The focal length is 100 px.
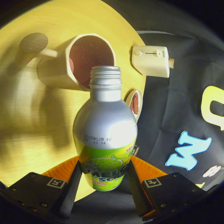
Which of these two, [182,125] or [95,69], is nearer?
[95,69]

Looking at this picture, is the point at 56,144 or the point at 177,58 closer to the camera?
the point at 56,144

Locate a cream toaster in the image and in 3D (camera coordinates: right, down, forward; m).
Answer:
(151, 60), at (0.183, -0.264, 0.379)

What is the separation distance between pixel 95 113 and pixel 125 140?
0.119 feet

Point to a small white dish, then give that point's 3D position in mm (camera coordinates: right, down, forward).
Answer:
[135, 104], at (121, -46, 521)

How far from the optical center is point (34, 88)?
15.5cm

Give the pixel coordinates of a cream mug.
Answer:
(55,70)

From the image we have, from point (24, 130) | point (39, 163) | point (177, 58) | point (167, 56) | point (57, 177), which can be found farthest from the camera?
point (177, 58)

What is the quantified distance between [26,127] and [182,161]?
90.9 centimetres

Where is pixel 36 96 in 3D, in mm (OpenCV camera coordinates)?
(-150, -38, 162)

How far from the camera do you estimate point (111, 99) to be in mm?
86

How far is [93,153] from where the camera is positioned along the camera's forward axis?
3.25 inches

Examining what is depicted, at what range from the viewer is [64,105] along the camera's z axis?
0.224 m

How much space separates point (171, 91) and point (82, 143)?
732mm

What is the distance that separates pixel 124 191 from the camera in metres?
0.679

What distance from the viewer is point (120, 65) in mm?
364

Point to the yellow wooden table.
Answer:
(2, 118)

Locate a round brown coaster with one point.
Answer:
[33, 43]

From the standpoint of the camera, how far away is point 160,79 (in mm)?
657

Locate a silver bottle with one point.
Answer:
(105, 124)

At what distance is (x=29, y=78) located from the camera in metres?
0.139

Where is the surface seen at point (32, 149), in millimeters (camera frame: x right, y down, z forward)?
(-184, 99, 167)

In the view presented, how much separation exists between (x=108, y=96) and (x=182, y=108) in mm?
702
